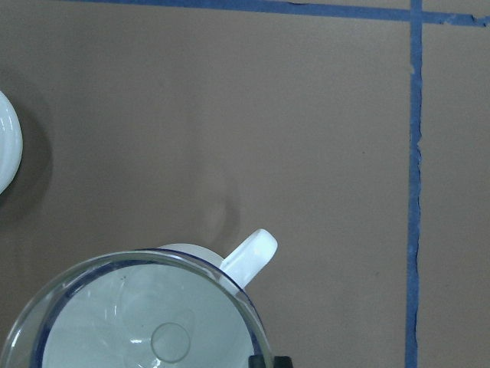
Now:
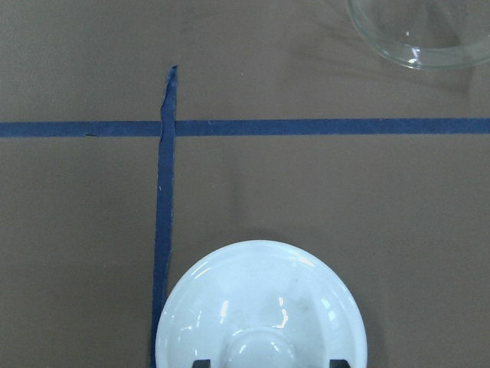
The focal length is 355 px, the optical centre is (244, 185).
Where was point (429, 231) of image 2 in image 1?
[96, 74]
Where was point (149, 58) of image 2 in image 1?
out of view
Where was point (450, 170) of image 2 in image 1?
[119, 30]
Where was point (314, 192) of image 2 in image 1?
[12, 41]
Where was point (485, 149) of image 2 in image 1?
[148, 15]
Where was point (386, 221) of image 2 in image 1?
[64, 66]
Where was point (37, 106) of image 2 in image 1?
out of view
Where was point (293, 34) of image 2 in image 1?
out of view
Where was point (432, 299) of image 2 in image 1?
[92, 124]
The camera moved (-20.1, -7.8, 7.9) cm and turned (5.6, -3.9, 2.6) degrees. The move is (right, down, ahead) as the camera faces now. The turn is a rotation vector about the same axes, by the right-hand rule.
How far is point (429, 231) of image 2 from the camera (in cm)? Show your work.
Match in image 1: (96, 74)
Lens distortion: small
Without the rotation = (96, 74) rotated by (-5.6, 3.9, -2.6) degrees = (123, 119)
Shift in x = 123 - 429 = -306 px
Pixels from centre = 123 - 244 = -121 px
Depth = (focal length × move right - pixels from centre × move ahead) / shift = (355 × (-20.1) - (-121) × 7.9) / (-306) = (-7135.5 - (-955.9)) / (-306) = -6179.6 / (-306) = 20.2 cm
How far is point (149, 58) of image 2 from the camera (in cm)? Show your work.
Match in image 1: out of view, so can't triangulate
Depth by eye ≈ 22.2 cm
